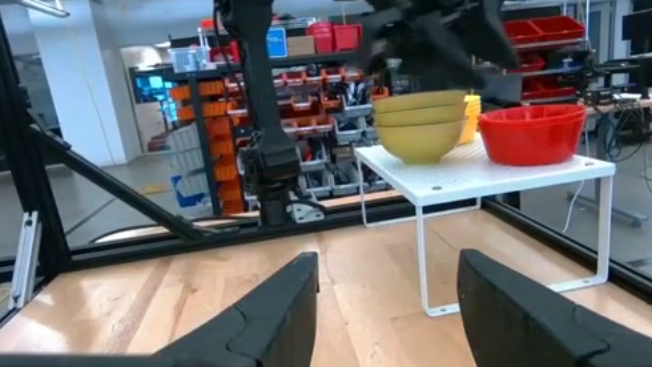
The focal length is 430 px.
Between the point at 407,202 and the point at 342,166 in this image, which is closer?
the point at 407,202

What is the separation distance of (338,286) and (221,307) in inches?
5.85

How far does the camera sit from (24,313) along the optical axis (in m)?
0.593

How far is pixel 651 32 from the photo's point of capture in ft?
15.127

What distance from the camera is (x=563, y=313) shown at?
2.68 inches

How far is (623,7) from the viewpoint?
186.87 inches

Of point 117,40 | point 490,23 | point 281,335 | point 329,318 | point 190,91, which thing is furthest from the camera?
point 117,40

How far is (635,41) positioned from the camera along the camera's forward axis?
4.663 m

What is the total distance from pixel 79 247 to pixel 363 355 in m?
0.622

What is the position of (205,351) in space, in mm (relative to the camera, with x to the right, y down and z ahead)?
(-16, 23, 58)

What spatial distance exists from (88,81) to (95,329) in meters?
5.362

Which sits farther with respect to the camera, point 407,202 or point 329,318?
point 407,202

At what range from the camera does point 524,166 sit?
1.552 ft

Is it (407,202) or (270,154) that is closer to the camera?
(270,154)

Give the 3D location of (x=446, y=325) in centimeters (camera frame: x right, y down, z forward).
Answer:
(12.5, 14.7, 43.3)

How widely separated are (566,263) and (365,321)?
0.273 metres

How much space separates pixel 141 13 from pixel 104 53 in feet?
2.083

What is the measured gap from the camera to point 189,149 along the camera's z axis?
10.614 feet

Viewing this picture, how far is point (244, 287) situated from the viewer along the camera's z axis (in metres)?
0.579

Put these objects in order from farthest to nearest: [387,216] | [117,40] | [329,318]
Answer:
[117,40] → [387,216] → [329,318]

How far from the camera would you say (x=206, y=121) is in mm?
2975

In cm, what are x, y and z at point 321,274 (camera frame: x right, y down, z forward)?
(-0.6, 12.6, 58.9)

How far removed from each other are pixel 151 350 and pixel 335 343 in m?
0.202
